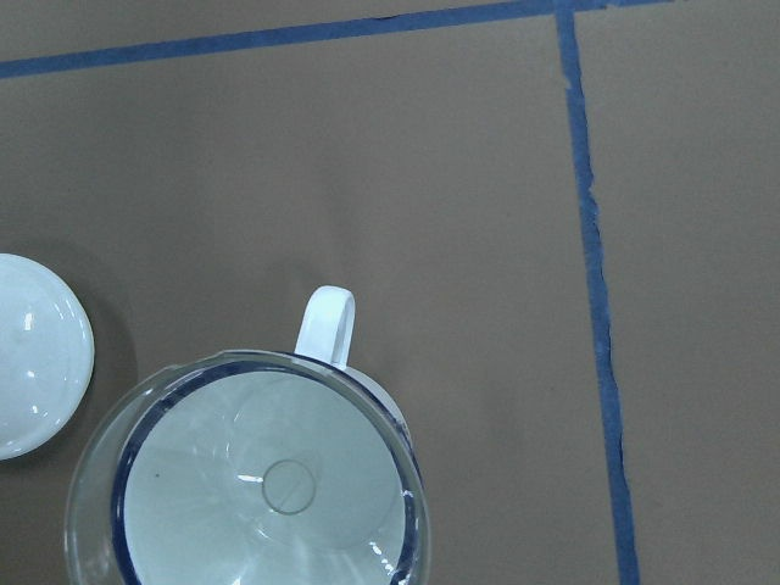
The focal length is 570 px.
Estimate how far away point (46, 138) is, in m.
0.315
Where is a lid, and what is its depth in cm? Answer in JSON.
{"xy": [46, 346], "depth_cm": 30.1}
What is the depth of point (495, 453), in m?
0.286
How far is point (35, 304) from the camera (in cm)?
30.2
